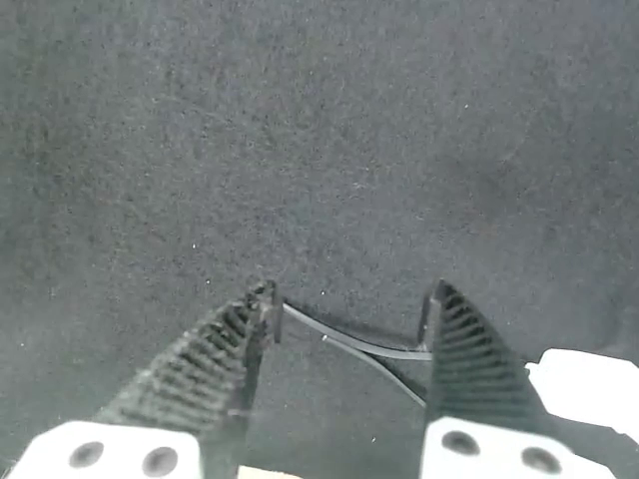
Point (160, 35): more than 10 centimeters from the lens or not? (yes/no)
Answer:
yes
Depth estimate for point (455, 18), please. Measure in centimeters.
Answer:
I'd say 17.9 centimeters.
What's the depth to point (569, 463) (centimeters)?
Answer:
Maybe 7.2 centimeters.
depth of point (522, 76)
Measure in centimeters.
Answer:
The depth is 18.6 centimeters.
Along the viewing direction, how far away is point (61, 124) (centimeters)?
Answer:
19.4 centimeters.
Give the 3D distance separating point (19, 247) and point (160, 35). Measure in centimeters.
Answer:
Around 12.0 centimeters, point to point.
